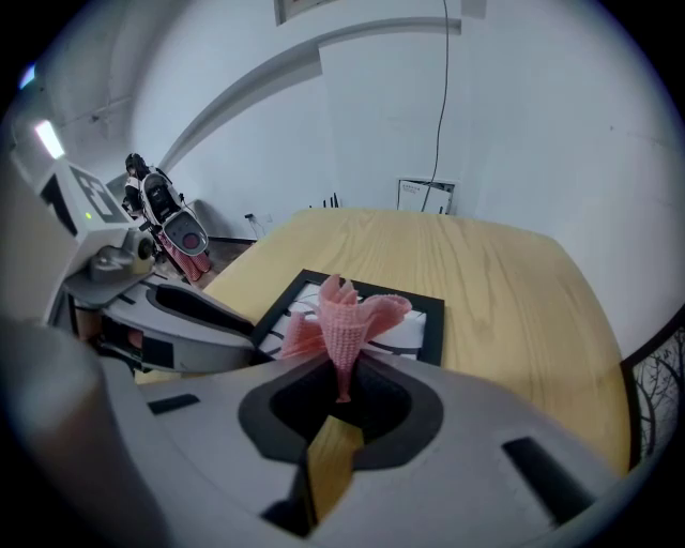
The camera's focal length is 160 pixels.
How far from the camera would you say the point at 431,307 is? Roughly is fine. 13 cm from the camera.
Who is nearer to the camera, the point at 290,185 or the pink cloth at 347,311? That's the pink cloth at 347,311.
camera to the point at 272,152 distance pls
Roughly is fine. Roughly 100 cm.
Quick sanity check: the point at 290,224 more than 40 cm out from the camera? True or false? false
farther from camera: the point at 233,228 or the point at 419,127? The farther one is the point at 233,228.
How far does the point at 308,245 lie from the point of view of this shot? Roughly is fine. Roughly 25 cm.
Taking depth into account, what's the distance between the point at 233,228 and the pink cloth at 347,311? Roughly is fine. Roughly 221 cm.
